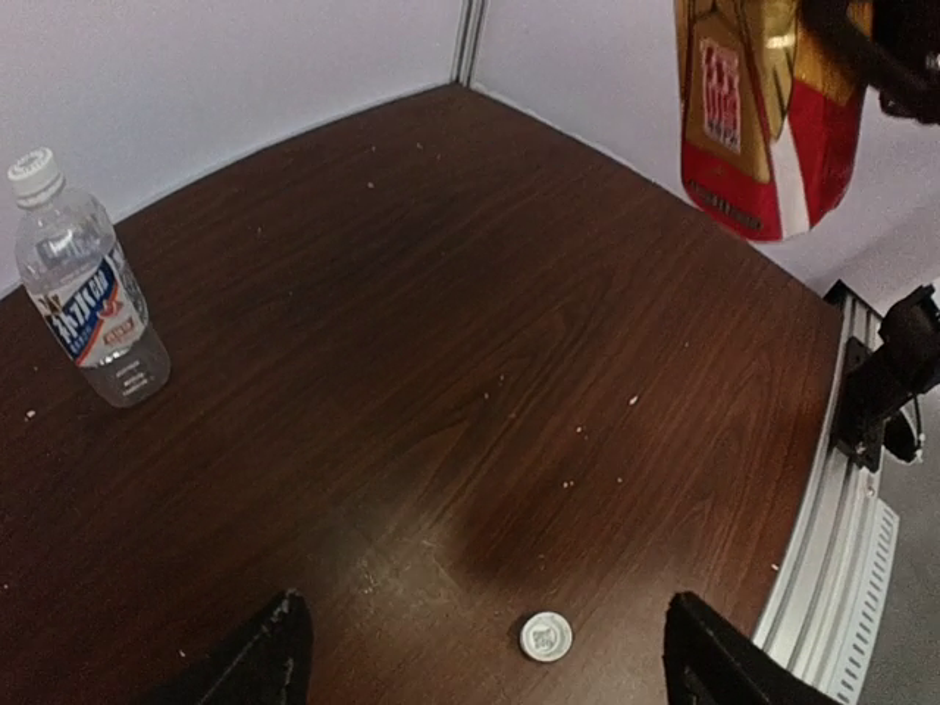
> In a copy of this image mirrored left-to-right, is the bottle near (80, 282) to the left or right of the cap near (547, 638)?
right
> After rotating the image 360 degrees, does the bottle near (80, 282) appear to the left of the cap near (547, 638)?
yes
